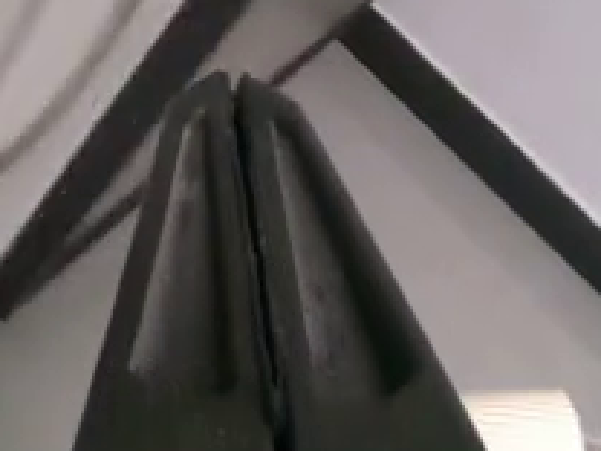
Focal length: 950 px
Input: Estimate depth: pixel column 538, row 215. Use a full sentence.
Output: The camera is separated from pixel column 538, row 215 by 95.9 cm.
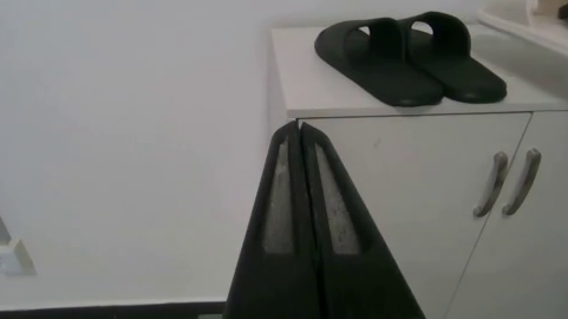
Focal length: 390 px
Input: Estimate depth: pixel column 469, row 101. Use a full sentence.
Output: The camera is separated from pixel column 469, row 101 by 34.9 cm.
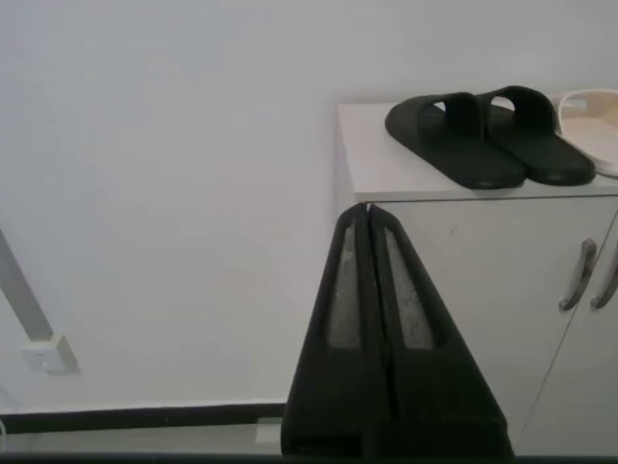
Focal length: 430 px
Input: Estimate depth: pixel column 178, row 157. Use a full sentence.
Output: The camera is separated from pixel column 178, row 157 by 58.2 cm.
